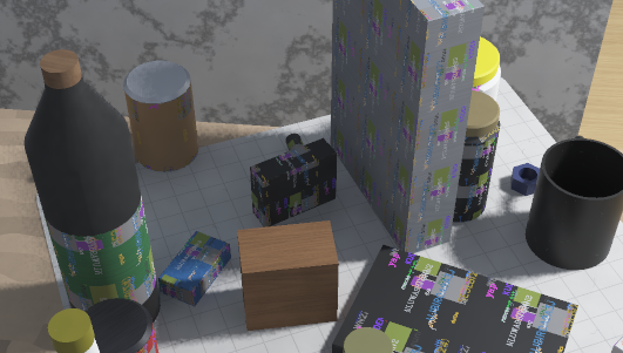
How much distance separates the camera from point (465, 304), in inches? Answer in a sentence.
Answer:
Point (465, 304) is at a depth of 38.0 inches.
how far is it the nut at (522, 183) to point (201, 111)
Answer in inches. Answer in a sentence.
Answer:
A string stretched from the nut at (522, 183) to point (201, 111) would measure 26.5 inches.
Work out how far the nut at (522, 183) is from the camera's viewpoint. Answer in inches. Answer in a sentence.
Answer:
The distance from the camera to the nut at (522, 183) comes out to 42.7 inches.
